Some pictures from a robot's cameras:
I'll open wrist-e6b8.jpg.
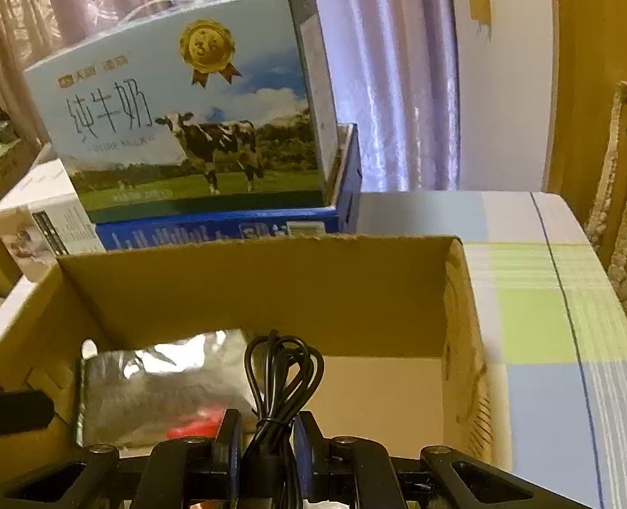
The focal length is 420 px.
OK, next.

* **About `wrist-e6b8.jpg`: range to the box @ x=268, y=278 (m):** 0.315
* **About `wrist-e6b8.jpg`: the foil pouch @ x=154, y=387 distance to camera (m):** 0.310
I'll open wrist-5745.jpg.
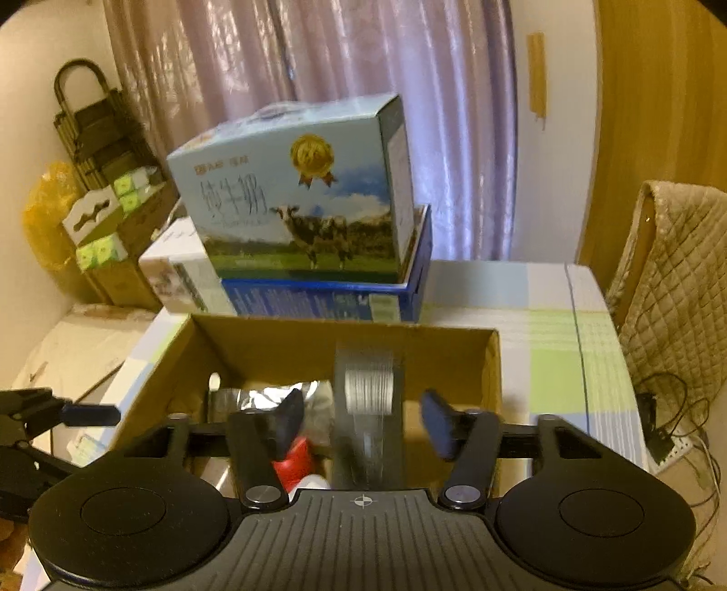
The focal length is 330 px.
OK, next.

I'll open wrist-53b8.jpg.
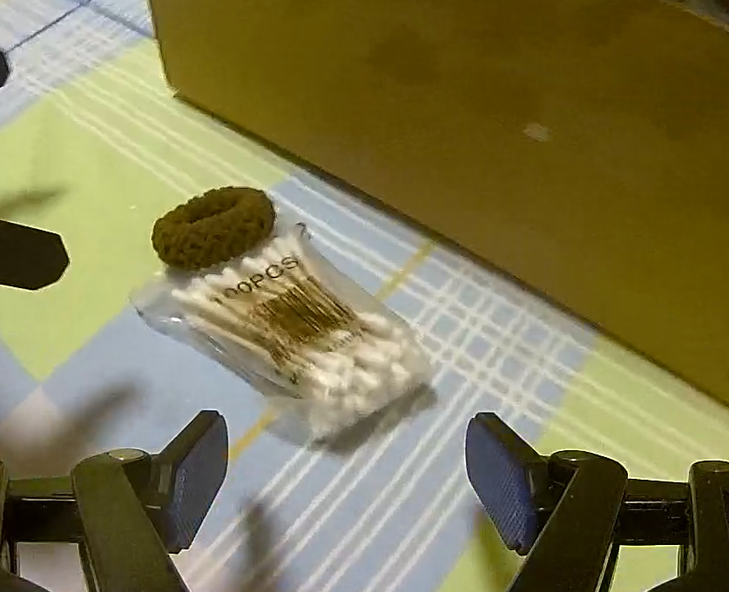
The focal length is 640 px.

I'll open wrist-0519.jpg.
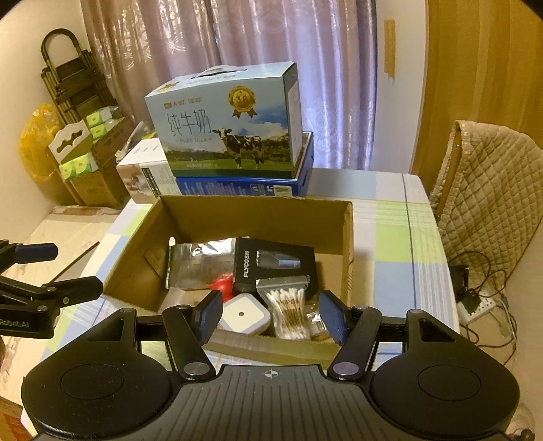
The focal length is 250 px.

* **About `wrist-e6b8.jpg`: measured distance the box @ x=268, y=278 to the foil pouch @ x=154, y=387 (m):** 0.126
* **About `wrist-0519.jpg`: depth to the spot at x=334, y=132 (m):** 1.370
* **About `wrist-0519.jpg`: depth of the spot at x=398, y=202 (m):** 0.525
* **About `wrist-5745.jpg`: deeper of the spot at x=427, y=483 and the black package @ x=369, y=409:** spot at x=427, y=483
